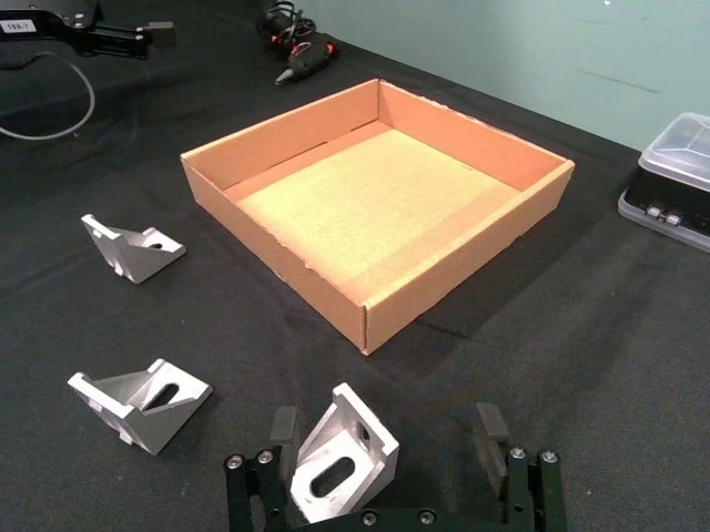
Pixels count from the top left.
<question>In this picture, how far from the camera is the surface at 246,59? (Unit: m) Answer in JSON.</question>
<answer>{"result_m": 0.548}</answer>
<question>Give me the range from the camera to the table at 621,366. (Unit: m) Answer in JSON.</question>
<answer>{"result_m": 0.236}</answer>
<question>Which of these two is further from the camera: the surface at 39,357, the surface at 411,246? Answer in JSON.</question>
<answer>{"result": "surface at 411,246"}</answer>
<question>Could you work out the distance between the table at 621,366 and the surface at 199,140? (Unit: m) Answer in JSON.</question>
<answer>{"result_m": 0.381}</answer>
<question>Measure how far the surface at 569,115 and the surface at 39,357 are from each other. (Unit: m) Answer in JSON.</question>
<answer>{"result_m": 0.737}</answer>
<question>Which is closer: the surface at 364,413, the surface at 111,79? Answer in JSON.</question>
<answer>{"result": "surface at 364,413"}</answer>
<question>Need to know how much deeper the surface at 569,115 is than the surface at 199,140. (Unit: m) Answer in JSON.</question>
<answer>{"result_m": 0.274}</answer>
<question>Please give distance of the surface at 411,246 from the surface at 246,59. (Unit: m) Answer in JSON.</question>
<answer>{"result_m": 0.391}</answer>
